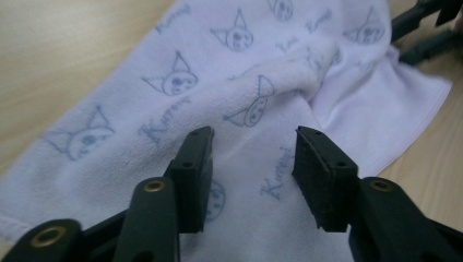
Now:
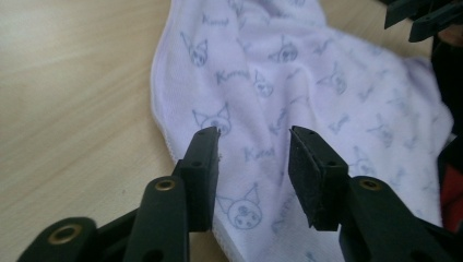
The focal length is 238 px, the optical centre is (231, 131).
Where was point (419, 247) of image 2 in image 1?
on the gripper
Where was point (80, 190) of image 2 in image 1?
hidden
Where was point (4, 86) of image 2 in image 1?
[98, 69]
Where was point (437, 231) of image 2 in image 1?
on the gripper
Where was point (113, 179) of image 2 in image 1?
hidden
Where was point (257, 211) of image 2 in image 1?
hidden
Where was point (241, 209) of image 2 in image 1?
hidden
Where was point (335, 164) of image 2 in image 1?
on the gripper
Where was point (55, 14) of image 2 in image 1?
out of view
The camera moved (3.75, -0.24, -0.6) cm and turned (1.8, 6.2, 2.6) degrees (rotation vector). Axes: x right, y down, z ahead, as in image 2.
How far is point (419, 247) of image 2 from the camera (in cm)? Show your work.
Same point in image 1: it moves with the camera, so can't triangulate
Depth by eye ≈ 4.8 cm
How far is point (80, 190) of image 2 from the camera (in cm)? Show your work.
Same point in image 1: hidden, so can't triangulate
Depth by eye ≈ 12.3 cm
